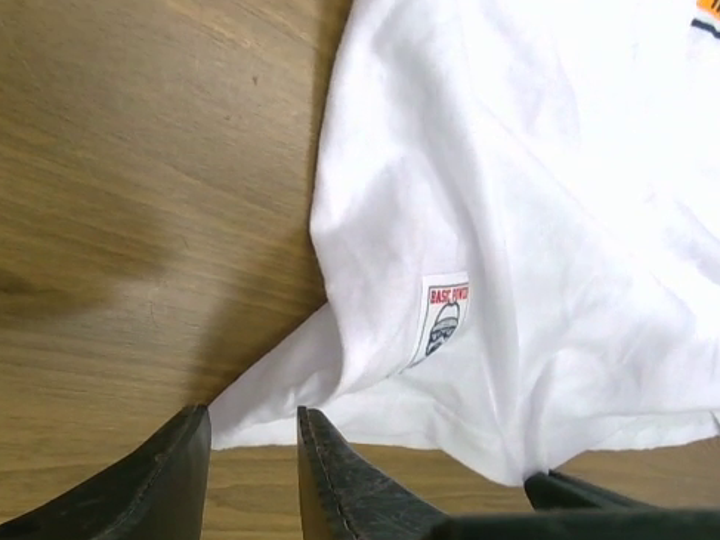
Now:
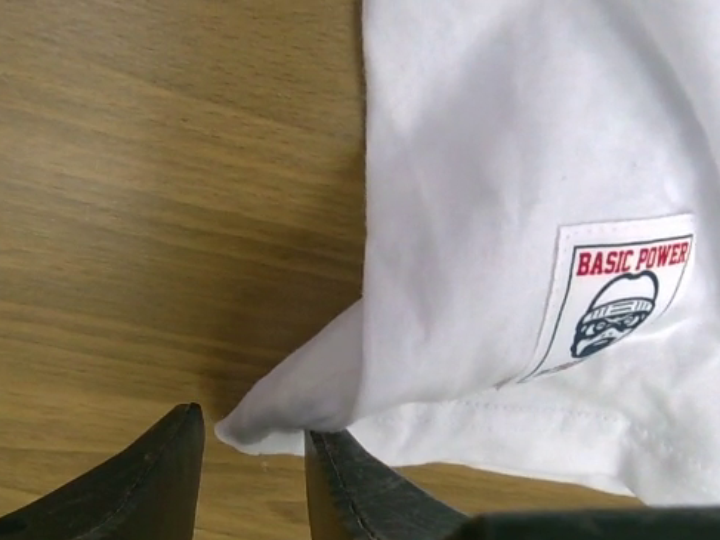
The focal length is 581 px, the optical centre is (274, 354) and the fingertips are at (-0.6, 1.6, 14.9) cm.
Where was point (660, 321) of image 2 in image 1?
[457, 335]
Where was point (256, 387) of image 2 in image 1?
[227, 391]
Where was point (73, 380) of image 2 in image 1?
[71, 400]
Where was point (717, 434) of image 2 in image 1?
[477, 406]
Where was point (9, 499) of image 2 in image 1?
out of view
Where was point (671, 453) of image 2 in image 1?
[456, 418]
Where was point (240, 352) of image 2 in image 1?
[209, 368]
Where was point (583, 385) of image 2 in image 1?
[415, 377]
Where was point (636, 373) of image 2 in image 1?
[441, 369]
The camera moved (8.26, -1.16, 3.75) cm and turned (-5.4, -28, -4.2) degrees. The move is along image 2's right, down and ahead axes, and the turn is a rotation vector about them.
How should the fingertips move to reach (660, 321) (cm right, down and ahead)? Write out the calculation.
Same point in image 1: (457, 335)
Lens distortion: small
Without the rotation = (457, 335) rotated by (5.4, 28, 4.2) degrees = (872, 293)
Parallax in x = 872 − 660 = 212 px
Pixels from centre = 872 − 274 = 598 px
Depth = (focal length × move right − pixels from centre × move ahead) ÷ parallax = (581 × 8.26 − 598 × 3.75) ÷ 212 = (4799.06 − 2242.5) ÷ 212 = 2556.56 ÷ 212 = 12.1 cm
Right of the camera = (x − centre x) × depth ÷ focal length = (660 − 274) × 12.1 ÷ 581 = 8.0 cm
Down from the camera = (y − centre y) × depth ÷ focal length = (321 − 354) × 12.1 ÷ 581 = -0.7 cm
From the fingertips = (right, down, depth) − fingertips = (8.0, -0.7, 12.1) − (-0.6, 1.6, 14.9) = (8.6, -2.3, -2.8) cm
If I closed now, would that point be between the fingertips? no
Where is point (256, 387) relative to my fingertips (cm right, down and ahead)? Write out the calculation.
Same point in image 1: (227, 391)
Lens distortion: small
Without the rotation = (227, 391) rotated by (5.4, 28, 4.2) degrees = (524, 343)
Parallax in x = 524 − 256 = 268 px
Pixels from centre = 524 − 274 = 250 px
Depth = (focal length × move right − pixels from centre × move ahead) ÷ parallax = (581 × 8.26 − 250 × 3.75) ÷ 268 = (4799.06 − 937.5) ÷ 268 = 3861.56 ÷ 268 = 14.4 cm
Right of the camera = (x − centre x) × depth ÷ focal length = (256 − 274) × 14.4 ÷ 581 = -0.4 cm
Down from the camera = (y − centre y) × depth ÷ focal length = (387 − 354) × 14.4 ÷ 581 = 0.8 cm
From the fingertips = (right, down, depth) − fingertips = (-0.4, 0.8, 14.4) − (-0.6, 1.6, 14.9) = (0.2, -0.8, -0.5) cm
If I closed now, would that point be between the fingertips? yes
